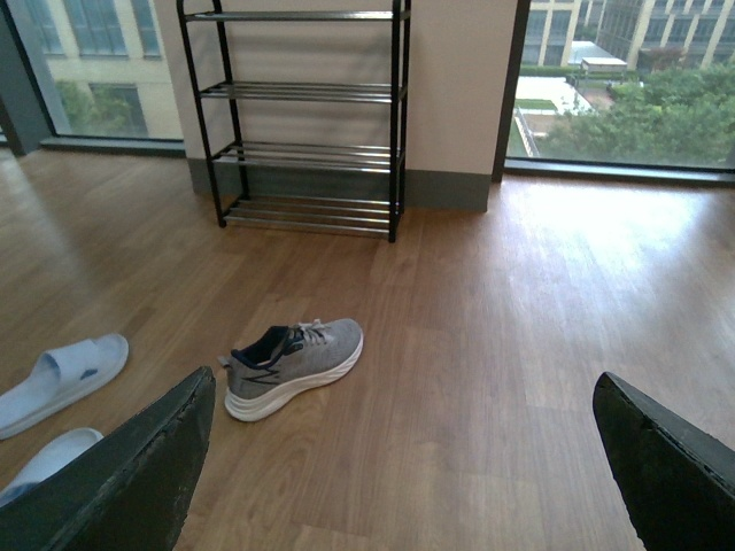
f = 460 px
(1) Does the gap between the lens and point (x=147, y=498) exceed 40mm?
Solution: yes
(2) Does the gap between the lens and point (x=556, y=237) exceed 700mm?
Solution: yes
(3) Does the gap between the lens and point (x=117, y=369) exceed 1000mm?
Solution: no
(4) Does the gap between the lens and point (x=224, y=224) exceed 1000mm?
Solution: yes
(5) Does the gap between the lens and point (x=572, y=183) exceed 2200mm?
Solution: no
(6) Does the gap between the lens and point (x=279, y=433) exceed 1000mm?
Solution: no
